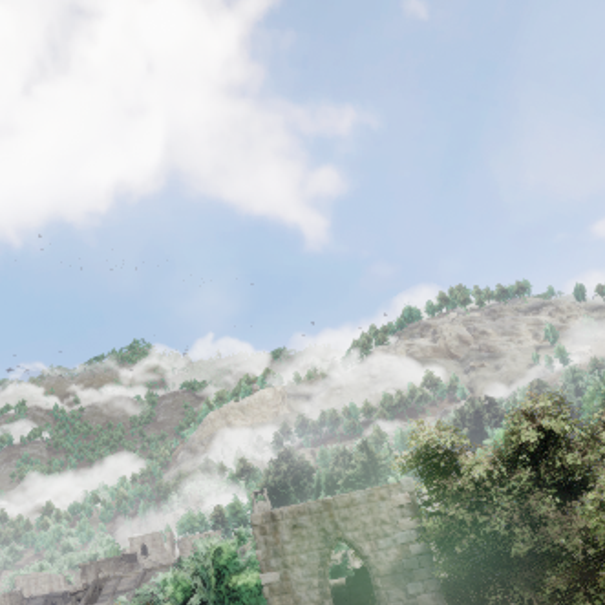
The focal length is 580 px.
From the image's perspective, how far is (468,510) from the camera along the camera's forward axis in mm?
20071

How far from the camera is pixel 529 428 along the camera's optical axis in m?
20.4

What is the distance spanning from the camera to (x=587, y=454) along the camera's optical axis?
19.1m

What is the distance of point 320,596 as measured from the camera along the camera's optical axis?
64.3 ft

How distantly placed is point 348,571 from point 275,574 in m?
21.6

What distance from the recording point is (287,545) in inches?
799

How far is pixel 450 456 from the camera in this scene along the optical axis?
21996 mm

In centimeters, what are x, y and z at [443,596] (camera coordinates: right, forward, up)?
(467, 1924, -1018)

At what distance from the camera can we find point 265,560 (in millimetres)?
20198

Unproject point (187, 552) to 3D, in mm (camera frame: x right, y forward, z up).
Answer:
(-15613, 73953, -34551)

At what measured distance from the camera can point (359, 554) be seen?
20041 millimetres

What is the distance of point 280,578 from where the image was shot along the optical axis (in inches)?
784

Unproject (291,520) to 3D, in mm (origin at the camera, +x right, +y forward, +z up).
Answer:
(-465, 20605, -8215)

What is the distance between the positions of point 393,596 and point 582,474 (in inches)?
292
